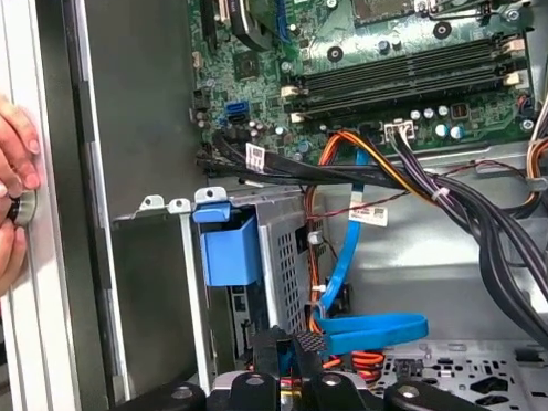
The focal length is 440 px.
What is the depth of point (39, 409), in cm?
47.8
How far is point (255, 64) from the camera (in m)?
0.35
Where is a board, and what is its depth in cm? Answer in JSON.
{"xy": [235, 75], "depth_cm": 35.8}
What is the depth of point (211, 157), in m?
0.35
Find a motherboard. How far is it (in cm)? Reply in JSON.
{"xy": [368, 23], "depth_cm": 31.8}
